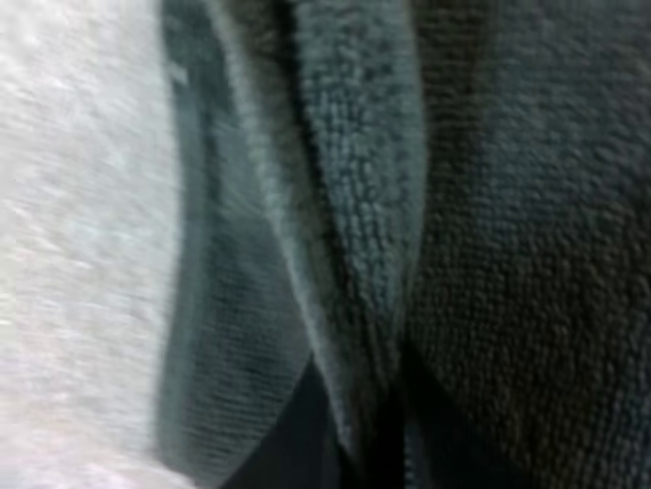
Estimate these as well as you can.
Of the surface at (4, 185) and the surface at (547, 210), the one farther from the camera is the surface at (4, 185).
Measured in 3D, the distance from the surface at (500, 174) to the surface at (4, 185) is 16.8 centimeters.
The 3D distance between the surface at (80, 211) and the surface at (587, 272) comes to 13.7 centimeters.
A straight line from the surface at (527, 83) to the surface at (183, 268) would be 9.4 centimeters long.
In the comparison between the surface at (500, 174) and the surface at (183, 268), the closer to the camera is the surface at (500, 174).
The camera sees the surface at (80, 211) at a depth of 18.0 centimeters.
